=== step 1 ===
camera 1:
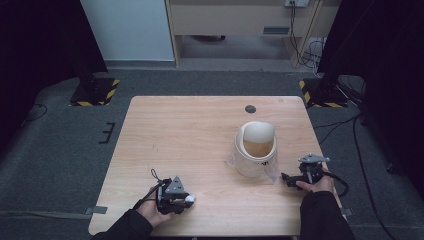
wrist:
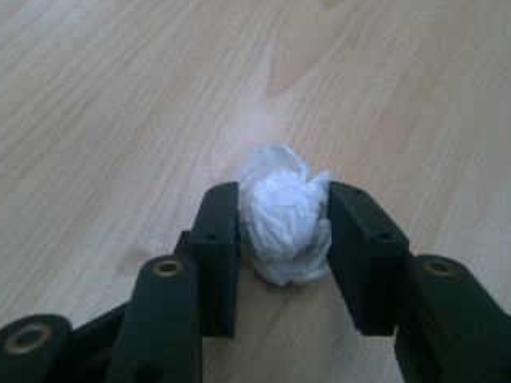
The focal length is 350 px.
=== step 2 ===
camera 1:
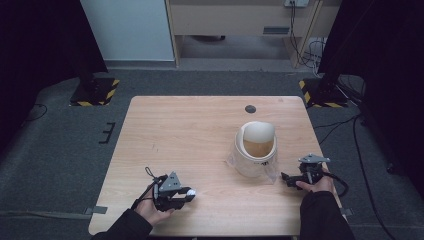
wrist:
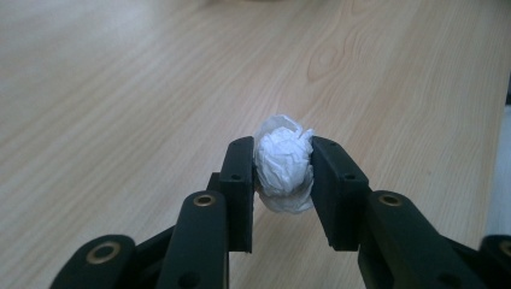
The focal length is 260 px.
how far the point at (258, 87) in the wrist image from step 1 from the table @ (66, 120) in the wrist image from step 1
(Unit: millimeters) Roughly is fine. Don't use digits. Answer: Seventy-five millimetres.
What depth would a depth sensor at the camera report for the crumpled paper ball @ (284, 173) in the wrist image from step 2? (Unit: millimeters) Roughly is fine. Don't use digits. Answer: Ninety-four millimetres.
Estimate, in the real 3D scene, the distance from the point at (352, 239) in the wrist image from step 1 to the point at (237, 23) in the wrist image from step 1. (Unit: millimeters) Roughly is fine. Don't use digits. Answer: One hundred seventeen millimetres.
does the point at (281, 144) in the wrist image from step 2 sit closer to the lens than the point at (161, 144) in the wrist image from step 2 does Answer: Yes.
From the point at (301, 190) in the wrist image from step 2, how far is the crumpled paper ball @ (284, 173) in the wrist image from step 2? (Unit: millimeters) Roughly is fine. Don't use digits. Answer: Ten millimetres.
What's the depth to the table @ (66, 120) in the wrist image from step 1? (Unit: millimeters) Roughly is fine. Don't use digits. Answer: One hundred thirty millimetres.
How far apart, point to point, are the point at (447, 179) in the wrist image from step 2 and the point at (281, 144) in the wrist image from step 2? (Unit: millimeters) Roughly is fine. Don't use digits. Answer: One hundred thirty-four millimetres.
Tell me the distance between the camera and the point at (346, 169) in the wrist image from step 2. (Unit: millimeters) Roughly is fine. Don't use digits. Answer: Eighty millimetres.
